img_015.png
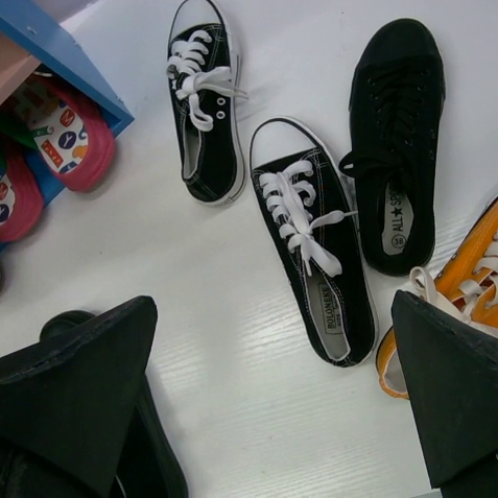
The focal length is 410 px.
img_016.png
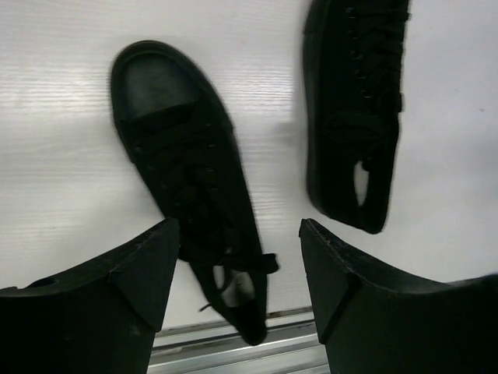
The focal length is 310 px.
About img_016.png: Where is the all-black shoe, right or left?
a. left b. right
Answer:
a
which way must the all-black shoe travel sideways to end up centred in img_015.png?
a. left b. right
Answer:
a
